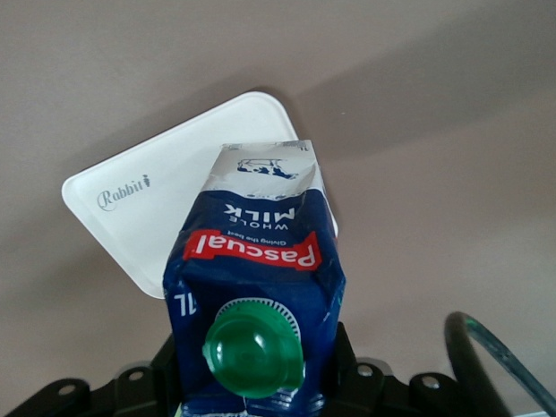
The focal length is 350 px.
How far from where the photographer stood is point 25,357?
0.637 metres

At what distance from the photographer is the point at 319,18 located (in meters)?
0.321

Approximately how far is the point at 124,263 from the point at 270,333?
17.17 inches

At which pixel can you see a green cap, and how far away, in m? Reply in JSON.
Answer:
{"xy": [254, 345], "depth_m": 0.112}

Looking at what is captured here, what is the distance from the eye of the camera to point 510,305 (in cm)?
49.4

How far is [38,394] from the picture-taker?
10.4 cm

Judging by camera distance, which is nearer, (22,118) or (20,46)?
(20,46)

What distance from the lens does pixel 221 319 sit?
11.3 centimetres

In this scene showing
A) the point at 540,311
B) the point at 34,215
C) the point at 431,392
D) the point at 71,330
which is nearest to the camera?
the point at 431,392

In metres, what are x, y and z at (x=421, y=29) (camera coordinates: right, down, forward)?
(0.134, -0.167, 0.320)

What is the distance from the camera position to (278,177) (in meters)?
0.210

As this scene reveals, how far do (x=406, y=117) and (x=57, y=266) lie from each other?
51.6 centimetres

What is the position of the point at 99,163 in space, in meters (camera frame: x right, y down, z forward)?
(-0.211, -0.054, 0.411)

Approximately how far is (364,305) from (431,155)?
0.247m

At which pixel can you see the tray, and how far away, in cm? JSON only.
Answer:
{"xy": [138, 218], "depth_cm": 45.3}

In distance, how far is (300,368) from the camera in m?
0.115

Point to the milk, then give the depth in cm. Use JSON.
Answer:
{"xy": [254, 253], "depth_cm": 13.6}

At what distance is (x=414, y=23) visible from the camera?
1.042 feet

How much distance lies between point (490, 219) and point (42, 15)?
537 mm

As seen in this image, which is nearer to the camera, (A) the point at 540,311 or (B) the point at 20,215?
(B) the point at 20,215
